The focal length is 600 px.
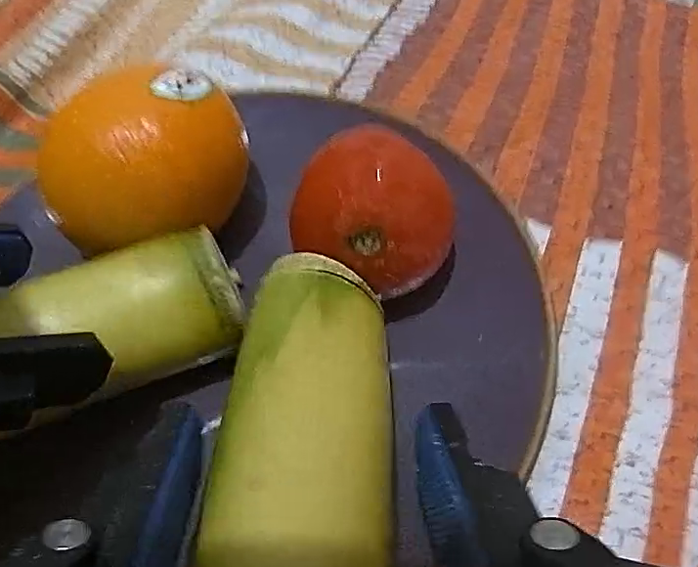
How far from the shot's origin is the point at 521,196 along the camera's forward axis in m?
0.194

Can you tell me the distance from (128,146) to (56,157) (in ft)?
0.087

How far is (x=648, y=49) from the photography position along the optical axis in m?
0.245

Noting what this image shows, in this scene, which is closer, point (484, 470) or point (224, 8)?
point (484, 470)

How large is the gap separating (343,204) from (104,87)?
84 millimetres

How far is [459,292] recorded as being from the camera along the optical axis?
16.7 cm

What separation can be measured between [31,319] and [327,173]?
0.085 meters

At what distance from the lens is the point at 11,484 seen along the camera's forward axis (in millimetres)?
142

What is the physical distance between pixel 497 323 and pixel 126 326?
95mm

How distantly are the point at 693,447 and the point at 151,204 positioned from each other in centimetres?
16.2

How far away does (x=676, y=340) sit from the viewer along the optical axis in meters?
0.159

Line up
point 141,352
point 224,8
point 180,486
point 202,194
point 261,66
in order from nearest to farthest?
point 180,486
point 141,352
point 202,194
point 261,66
point 224,8

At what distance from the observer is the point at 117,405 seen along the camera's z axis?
15.9 centimetres

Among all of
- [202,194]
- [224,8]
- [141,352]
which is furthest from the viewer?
[224,8]

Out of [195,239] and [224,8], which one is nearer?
[195,239]

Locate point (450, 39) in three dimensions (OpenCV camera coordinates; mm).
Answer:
(47, -111, 258)

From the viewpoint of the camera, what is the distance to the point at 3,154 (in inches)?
9.36

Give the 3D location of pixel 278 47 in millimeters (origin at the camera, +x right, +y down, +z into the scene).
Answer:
(-31, -107, 259)

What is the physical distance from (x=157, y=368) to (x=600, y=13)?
25.8cm

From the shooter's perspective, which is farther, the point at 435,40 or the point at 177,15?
the point at 177,15

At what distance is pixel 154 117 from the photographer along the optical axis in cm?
15.6

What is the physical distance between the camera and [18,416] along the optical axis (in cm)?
10.2

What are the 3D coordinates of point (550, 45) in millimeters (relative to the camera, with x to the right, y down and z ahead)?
(94, -107, 250)
